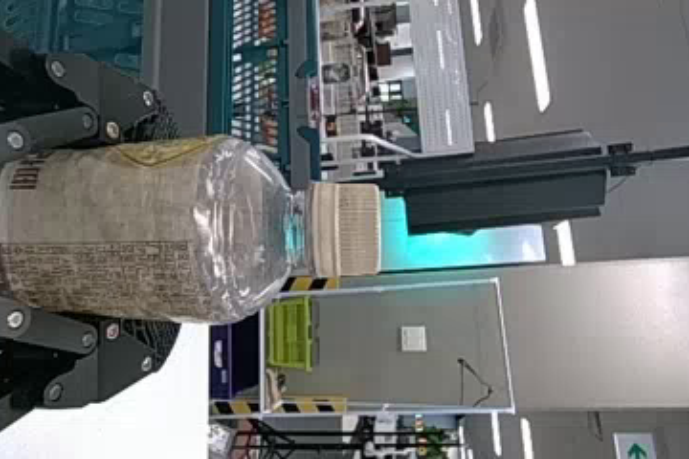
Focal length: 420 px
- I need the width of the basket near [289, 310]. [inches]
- 8.0 in.
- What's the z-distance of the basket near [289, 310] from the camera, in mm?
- 1961 mm.
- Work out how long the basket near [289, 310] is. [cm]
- 31.5 cm.
